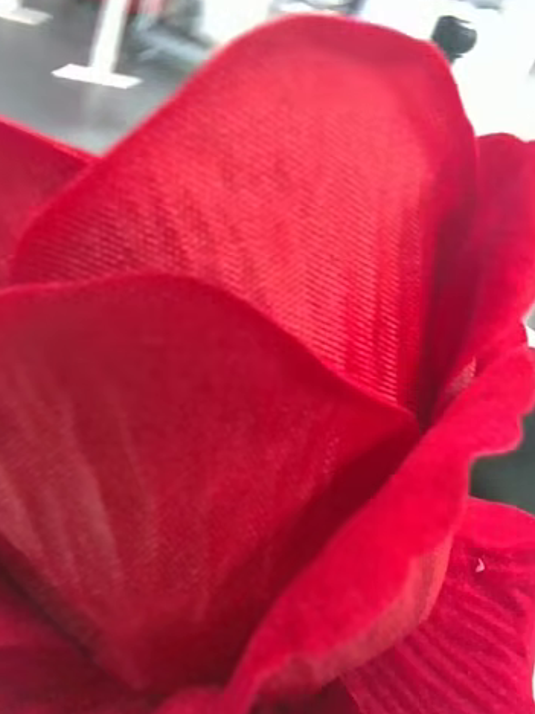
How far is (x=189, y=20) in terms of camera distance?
513.6cm

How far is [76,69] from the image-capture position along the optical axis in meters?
4.12

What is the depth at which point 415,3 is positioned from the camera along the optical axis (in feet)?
6.46

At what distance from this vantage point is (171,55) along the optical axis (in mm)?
5239

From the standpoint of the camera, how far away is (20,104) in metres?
3.23

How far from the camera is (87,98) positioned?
3763 mm

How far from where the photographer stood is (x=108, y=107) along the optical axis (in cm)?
380.1

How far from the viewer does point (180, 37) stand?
5327mm
